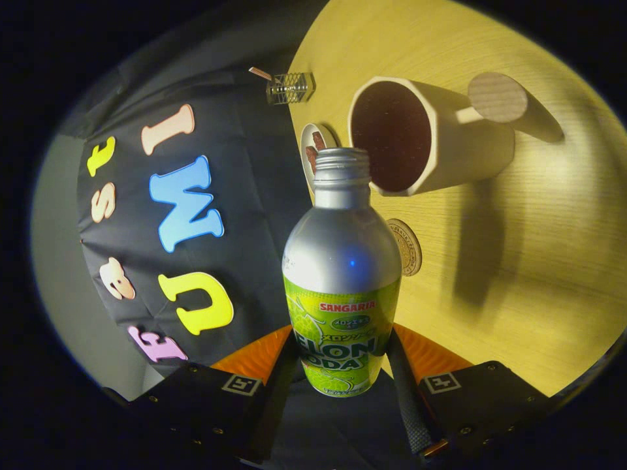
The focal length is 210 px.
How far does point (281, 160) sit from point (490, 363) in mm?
811

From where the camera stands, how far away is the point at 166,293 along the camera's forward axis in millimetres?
711

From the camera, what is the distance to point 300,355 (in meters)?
0.122

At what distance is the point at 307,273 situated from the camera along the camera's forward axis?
89 mm

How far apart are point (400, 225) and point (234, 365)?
27.4 centimetres

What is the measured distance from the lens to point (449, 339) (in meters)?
0.231

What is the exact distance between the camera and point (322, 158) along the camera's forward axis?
89 mm

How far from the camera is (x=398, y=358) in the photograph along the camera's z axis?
0.298ft

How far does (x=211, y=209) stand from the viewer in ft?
2.374

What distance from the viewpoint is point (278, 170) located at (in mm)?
744

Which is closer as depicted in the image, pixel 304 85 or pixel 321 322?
pixel 321 322

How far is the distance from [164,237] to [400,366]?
2.951 ft

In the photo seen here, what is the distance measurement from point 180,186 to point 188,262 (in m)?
0.336

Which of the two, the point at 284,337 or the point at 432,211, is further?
the point at 432,211

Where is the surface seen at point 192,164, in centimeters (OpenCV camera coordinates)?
(-48.2, -31.3, 69.9)

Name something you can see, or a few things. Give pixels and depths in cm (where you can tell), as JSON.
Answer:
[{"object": "tabletop", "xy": [559, 261]}, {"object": "bottle", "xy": [342, 287], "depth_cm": 8.4}, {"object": "round coaster", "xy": [407, 247], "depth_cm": 28.1}, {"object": "cup", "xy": [435, 140]}]

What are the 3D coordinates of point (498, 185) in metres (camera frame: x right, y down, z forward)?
(0.158, -0.053, 0.130)

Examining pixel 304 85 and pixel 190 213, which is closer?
pixel 304 85
